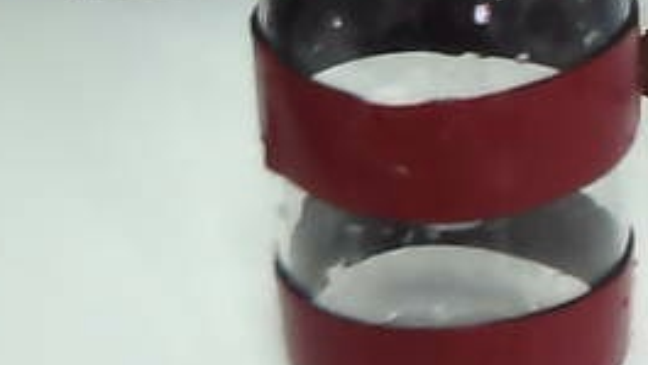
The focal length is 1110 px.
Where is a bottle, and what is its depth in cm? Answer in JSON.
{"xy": [443, 28], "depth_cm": 15.1}
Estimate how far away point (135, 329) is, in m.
0.278
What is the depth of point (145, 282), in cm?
29.4
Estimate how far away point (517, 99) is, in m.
0.152
